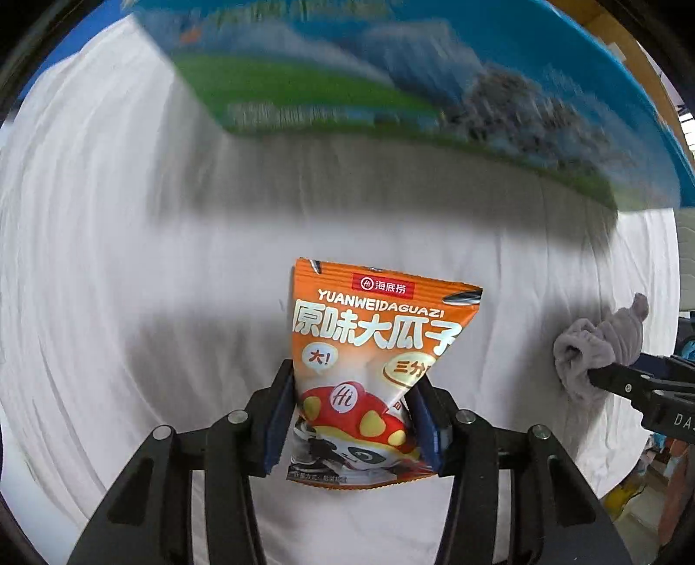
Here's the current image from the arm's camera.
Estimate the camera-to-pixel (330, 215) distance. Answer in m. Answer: 0.138 m
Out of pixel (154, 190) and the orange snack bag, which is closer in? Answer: The orange snack bag
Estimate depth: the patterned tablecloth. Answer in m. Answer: No patterned tablecloth visible
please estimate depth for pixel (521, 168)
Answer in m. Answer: 0.149 m
